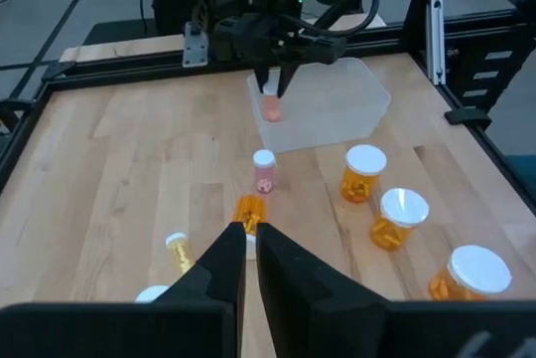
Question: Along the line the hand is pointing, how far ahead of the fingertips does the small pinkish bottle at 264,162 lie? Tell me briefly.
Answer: That'd be 28.5cm.

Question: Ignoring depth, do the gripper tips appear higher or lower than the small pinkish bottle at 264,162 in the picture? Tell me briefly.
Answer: The gripper tips are lower in the picture.

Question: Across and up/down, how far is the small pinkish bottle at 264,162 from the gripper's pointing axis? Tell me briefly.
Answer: The gripper should go 4.1cm to the right and 5.8cm down.

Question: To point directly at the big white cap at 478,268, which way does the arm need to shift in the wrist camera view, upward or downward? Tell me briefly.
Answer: Camera frame says down.

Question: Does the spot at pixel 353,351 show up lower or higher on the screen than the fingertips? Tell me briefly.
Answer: The spot at pixel 353,351 is lower in the photo.

